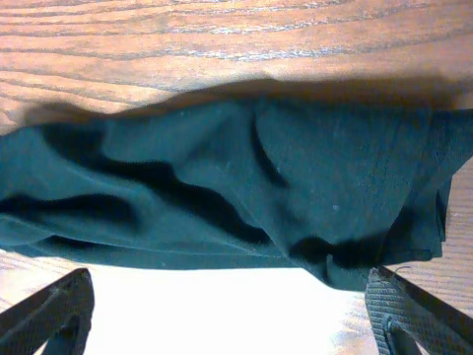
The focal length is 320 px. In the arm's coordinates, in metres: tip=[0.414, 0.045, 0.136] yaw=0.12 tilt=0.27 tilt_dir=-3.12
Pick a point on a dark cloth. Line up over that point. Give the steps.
Dark cloth: at (262, 182)
Spot straight below the gripper: (279, 161)
Error right in the image ≈ -0.009 m
Error up in the image ≈ -0.013 m
Image right, in the arm's axes = (cos(yaw), sin(yaw)) = (cos(0.12), sin(0.12)) = (0.993, 0.120)
Image up, in the arm's axes = (-sin(yaw), cos(yaw)) = (-0.120, 0.993)
Move = error right * image right + error up * image up = -0.009 * (0.993, 0.120) + (-0.013) * (-0.120, 0.993) = (-0.007, -0.014) m
Target = tip + move = (0.414, 0.045) + (-0.007, -0.014) = (0.407, 0.031) m
Length of the move = sqrt((-0.007)^2 + (-0.014)^2) = 0.016 m
Lined up to begin with (within 0.02 m)? 0.016 < 0.02, so yes
